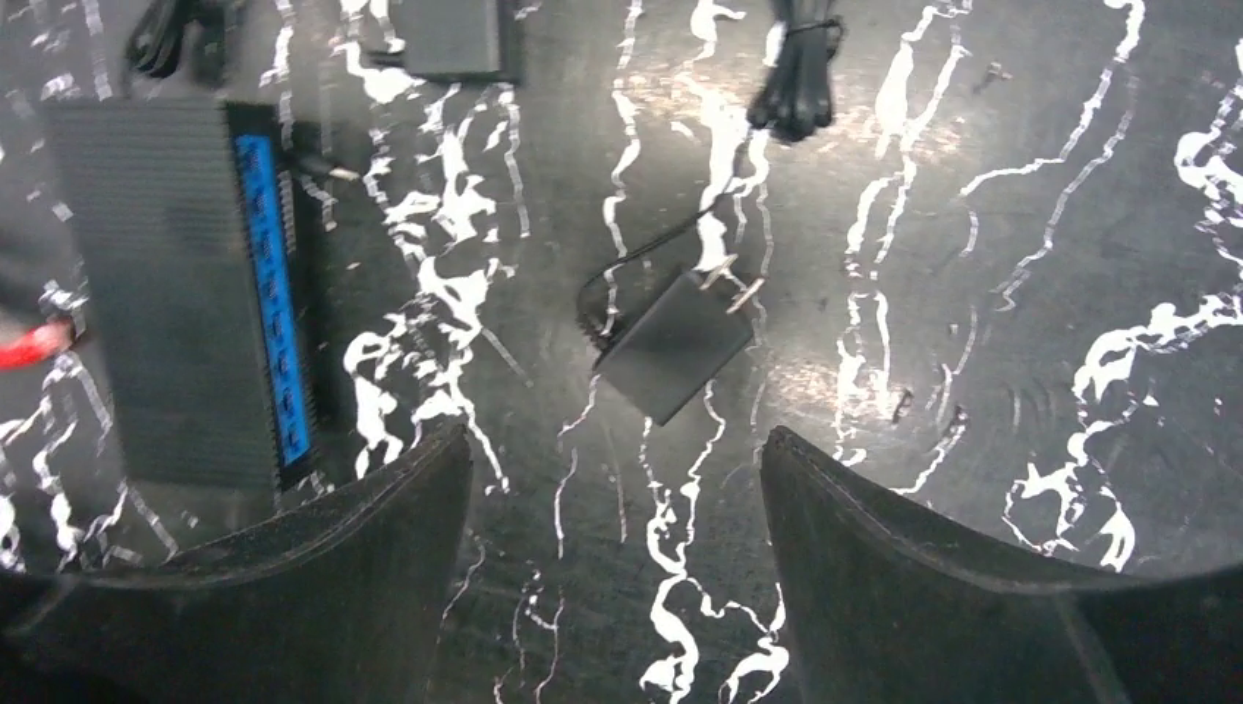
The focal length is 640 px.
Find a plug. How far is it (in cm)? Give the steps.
Pixel: (670, 351)
Edges: (655, 301), (721, 367)
Size in pixels = √((721 − 655)² + (367 − 301)²) = 93 px
Actual size ≈ 3.3 cm
Depth = focal length × actual size / size in pixels = 640 × 3.3 / 93 = 22.7 cm
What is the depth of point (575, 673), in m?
0.30
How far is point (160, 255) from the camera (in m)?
0.22
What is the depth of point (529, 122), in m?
0.23
